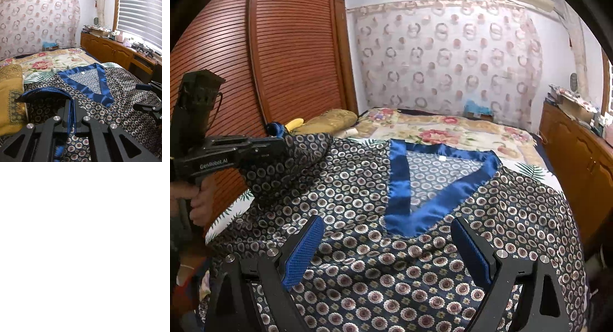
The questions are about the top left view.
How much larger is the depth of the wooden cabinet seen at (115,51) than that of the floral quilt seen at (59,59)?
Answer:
Roughly 28.5 centimeters farther from the camera.
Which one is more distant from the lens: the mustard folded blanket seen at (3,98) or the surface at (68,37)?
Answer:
The surface at (68,37), I'd say.
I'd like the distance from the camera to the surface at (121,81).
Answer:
Somewhere near 37.7 centimeters.
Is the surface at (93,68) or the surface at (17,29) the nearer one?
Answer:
The surface at (93,68).
